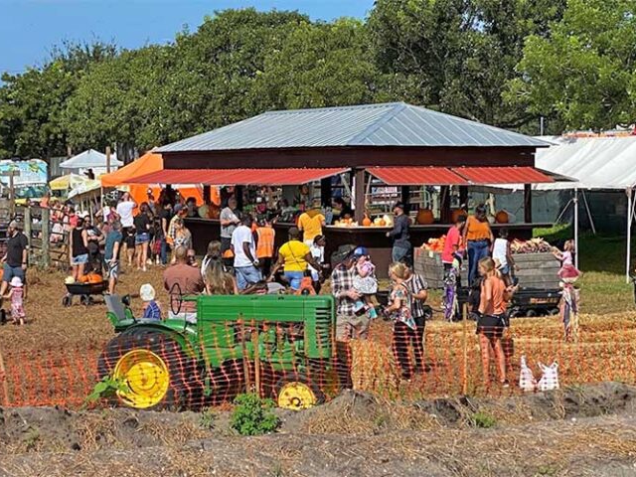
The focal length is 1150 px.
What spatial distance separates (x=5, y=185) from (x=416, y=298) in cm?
4339

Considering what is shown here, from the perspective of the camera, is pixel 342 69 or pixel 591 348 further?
pixel 342 69

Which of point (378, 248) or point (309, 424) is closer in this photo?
point (309, 424)

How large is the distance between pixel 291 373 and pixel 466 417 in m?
1.95

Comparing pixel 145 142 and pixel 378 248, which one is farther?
pixel 145 142

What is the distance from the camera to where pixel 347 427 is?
9171mm

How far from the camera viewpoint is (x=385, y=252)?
23.1 metres

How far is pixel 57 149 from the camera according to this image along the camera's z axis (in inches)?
2977

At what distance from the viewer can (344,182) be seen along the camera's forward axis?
104 feet

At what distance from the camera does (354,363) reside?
37.0 feet

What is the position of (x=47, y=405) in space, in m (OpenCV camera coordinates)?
(-2.35, 1.45, 10.01)

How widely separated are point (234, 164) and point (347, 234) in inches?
213

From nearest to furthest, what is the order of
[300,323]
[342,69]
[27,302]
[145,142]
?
[300,323] → [27,302] → [342,69] → [145,142]

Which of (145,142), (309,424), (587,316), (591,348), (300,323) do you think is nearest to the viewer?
(309,424)

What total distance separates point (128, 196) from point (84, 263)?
676cm

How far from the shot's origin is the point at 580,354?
13107 millimetres

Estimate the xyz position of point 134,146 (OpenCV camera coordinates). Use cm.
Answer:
(-998, -500, 6281)

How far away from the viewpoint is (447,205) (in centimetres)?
2572

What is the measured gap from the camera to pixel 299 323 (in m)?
11.0

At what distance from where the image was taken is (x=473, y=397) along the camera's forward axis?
10.2 meters

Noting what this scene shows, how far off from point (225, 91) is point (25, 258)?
98.0 ft

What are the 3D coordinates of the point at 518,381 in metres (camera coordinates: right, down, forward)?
(2.10, 1.49, 12.06)

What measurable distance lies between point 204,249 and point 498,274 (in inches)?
651
